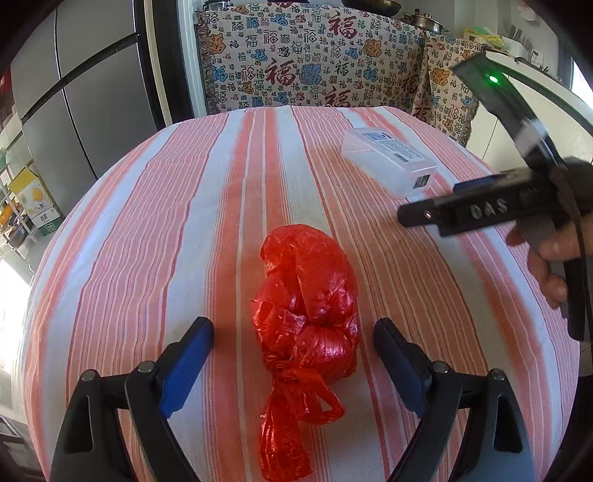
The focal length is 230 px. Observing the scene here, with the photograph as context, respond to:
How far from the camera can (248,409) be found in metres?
0.084

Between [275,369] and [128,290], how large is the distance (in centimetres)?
10.8

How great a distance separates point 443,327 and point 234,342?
11.6cm

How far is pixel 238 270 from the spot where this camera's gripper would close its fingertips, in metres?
0.041

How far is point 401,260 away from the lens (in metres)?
0.135

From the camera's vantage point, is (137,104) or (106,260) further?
(137,104)

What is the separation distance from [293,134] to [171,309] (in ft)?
0.777

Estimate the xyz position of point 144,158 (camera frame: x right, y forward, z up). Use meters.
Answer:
(-0.190, 0.228, 0.124)

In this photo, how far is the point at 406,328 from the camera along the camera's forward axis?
4.23 inches

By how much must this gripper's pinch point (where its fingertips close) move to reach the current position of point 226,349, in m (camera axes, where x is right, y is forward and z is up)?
(-0.032, -0.029, -0.011)

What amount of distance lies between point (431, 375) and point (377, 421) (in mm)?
40

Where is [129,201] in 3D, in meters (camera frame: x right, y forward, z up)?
(-0.158, 0.176, 0.052)

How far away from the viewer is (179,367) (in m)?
0.070

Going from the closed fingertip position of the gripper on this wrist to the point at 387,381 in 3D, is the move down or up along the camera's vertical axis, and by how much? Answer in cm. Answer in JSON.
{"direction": "down", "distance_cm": 2.6}

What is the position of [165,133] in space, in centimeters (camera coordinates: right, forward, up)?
(-19.6, 27.6, 19.0)

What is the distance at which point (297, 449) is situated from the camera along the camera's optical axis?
0.217 ft

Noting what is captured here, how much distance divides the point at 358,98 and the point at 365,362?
1008 mm

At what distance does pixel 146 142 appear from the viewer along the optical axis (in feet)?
0.860

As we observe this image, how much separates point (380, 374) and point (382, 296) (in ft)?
0.145

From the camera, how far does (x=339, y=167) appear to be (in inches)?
7.95

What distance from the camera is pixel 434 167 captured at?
0.543 ft

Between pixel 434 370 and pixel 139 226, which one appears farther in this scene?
pixel 139 226

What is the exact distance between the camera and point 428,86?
650 millimetres

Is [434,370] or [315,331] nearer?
[434,370]

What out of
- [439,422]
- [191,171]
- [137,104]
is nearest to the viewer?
[439,422]

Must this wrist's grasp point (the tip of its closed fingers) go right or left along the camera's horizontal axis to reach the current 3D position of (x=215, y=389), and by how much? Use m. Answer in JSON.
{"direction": "left", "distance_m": 0.036}

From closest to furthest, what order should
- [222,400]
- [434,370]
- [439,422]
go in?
1. [439,422]
2. [434,370]
3. [222,400]
